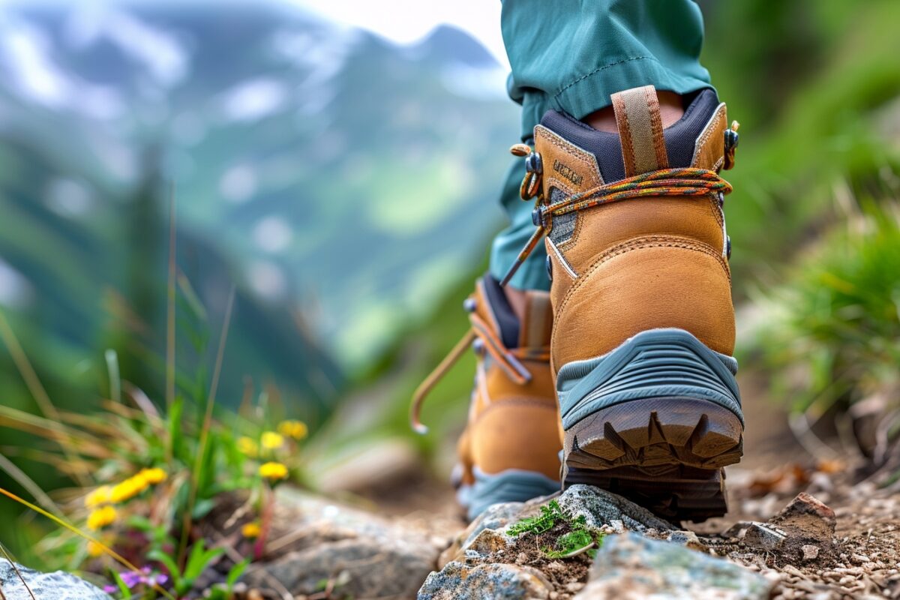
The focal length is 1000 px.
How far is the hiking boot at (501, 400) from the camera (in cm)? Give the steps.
Opposite edges: (486, 274), (501, 503)
Actual size ≈ 12.9 cm
Apparent size = √((501 - 486)² + (503 - 274)²) = 229 px
Depth = focal length × actual size / apparent size = 1000 × 12.9 / 229 = 56.3 cm
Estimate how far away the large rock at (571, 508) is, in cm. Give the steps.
Opposite edges: (439, 564), (673, 526)
Actual size ≈ 10.5 cm
Apparent size = √((673 - 439)² + (564 - 526)²) = 237 px
Depth = focal length × actual size / apparent size = 1000 × 10.5 / 237 = 44.3 cm
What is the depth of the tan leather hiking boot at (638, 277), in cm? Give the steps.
Opposite edges: (648, 85), (657, 511)
Actual size ≈ 19.1 cm
Apparent size = √((657 - 648)² + (511 - 85)²) = 426 px
Depth = focal length × actual size / apparent size = 1000 × 19.1 / 426 = 44.8 cm
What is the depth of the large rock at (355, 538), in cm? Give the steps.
Opposite edges: (272, 520), (432, 571)
Actual size ≈ 9.7 cm
Apparent size = √((432 - 272)² + (571 - 520)²) = 168 px
Depth = focal length × actual size / apparent size = 1000 × 9.7 / 168 = 57.7 cm
